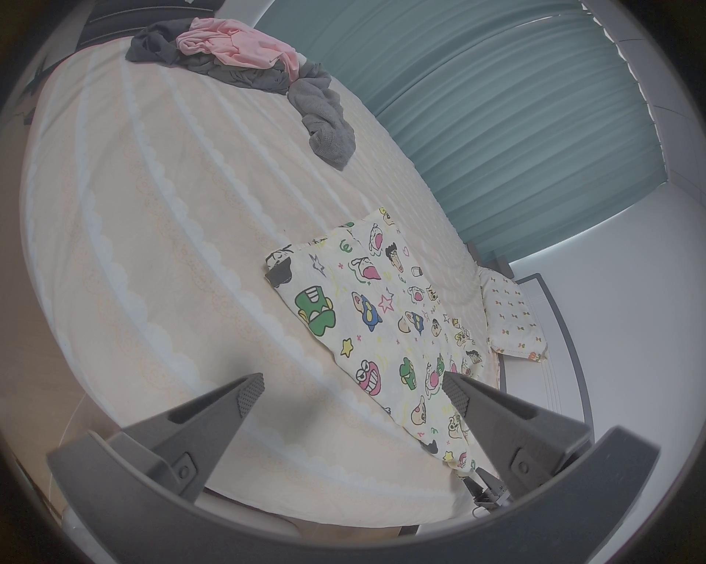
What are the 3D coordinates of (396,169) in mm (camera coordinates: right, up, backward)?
(179, 455, -694)

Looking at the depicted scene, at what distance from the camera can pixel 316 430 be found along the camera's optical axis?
151 millimetres

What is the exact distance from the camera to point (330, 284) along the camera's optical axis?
0.198 metres

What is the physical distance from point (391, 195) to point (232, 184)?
0.445 meters

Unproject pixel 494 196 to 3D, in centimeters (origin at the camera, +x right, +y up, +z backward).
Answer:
(113.1, 67.7, -121.2)

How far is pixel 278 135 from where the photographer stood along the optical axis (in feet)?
0.889

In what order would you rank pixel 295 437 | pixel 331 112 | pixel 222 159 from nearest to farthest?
1. pixel 295 437
2. pixel 222 159
3. pixel 331 112

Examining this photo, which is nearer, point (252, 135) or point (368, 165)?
point (252, 135)

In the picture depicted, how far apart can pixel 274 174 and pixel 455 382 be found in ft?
0.977

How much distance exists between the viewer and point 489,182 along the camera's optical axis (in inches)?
45.87

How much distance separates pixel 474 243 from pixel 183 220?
75.48 inches

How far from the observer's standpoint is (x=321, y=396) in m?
0.171

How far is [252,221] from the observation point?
0.188 meters

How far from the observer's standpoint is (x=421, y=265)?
1.496 feet

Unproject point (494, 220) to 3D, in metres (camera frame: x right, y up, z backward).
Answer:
(1.197, 0.522, -1.333)

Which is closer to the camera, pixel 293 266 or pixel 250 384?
pixel 250 384

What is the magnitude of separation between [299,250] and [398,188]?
553mm

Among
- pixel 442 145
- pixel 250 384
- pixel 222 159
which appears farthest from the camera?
pixel 442 145

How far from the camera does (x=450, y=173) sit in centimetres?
124.9

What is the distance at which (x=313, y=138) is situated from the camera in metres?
0.323

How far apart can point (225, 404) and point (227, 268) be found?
0.127 metres

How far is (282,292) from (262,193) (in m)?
0.132

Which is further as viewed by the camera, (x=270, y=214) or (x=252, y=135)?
(x=252, y=135)
